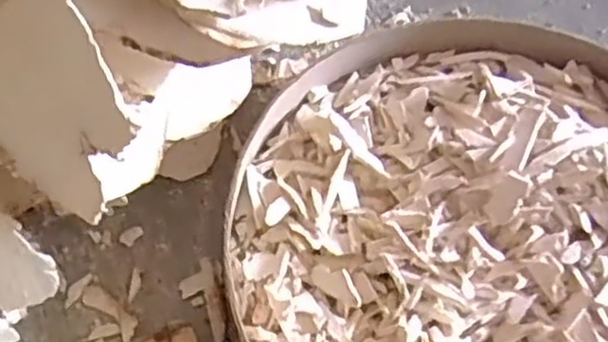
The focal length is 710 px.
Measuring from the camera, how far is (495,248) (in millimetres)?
405

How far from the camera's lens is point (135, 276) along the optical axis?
413 mm

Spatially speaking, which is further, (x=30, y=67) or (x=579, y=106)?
(x=579, y=106)

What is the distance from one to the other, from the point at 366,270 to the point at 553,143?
134mm

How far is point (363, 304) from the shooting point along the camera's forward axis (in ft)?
1.294

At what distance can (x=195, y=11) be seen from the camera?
1.018ft

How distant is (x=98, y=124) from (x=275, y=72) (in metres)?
0.184

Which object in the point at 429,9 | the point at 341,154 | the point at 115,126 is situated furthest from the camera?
the point at 429,9

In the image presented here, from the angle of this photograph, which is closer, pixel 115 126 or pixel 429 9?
pixel 115 126

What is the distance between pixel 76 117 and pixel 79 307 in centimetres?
12.8

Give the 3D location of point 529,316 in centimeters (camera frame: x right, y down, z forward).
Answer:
(12.2, 7.9, 39.6)

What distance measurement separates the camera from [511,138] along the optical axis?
0.424 metres

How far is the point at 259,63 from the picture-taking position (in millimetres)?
491

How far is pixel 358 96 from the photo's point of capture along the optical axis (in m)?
0.458

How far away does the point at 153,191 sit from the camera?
442 millimetres

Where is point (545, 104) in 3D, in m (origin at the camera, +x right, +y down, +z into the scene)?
(0.145, -0.040, 0.440)

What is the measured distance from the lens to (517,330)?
1.266 ft

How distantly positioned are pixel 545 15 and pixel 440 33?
0.096m

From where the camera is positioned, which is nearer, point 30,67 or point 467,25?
point 30,67

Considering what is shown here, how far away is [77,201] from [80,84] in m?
0.060

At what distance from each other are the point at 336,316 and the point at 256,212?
0.076 metres

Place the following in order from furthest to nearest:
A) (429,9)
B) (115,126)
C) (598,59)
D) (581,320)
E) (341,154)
(429,9) > (598,59) > (341,154) > (581,320) > (115,126)

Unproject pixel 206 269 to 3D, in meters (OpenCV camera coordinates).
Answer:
(-0.056, 0.057, 0.409)
